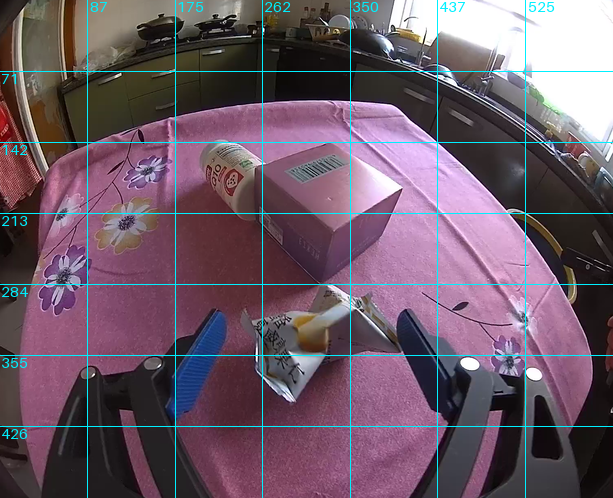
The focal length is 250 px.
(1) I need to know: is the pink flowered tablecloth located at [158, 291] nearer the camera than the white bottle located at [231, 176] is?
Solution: yes
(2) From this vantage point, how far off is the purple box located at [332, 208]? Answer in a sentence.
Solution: The distance from the camera to the purple box located at [332, 208] comes out to 14.4 centimeters.
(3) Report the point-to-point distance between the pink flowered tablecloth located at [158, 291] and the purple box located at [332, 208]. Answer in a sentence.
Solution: A straight line from the pink flowered tablecloth located at [158, 291] to the purple box located at [332, 208] would be 13.2 centimeters long.
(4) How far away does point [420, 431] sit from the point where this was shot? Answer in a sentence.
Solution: The camera is separated from point [420, 431] by 11.1 centimeters.
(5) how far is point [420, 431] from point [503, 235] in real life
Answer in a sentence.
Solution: The actual distance between point [503, 235] and point [420, 431] is close to 25.4 centimeters.
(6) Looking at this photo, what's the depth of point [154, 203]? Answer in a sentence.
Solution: Relative to the camera, point [154, 203] sits at a depth of 20.7 centimeters.
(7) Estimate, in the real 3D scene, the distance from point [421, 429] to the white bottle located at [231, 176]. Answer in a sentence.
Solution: The segment joining point [421, 429] and the white bottle located at [231, 176] has a length of 21.7 centimeters.
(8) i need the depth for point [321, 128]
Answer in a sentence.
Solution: Measured from the camera, point [321, 128] is 33.6 centimeters away.
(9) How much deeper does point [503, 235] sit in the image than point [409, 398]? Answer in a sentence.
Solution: Relative to point [409, 398], point [503, 235] is further back by 11.5 centimeters.
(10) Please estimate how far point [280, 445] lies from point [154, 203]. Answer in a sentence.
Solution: A string stretched from point [280, 445] to point [154, 203] would measure 22.4 centimeters.
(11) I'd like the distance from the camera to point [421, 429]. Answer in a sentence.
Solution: The camera sees point [421, 429] at a depth of 11.2 centimeters.
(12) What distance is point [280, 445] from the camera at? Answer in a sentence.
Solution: In camera coordinates, point [280, 445] has a depth of 10.4 centimeters.
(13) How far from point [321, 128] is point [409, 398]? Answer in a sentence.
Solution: The straight-line distance between point [409, 398] and point [321, 128] is 34.4 centimeters.
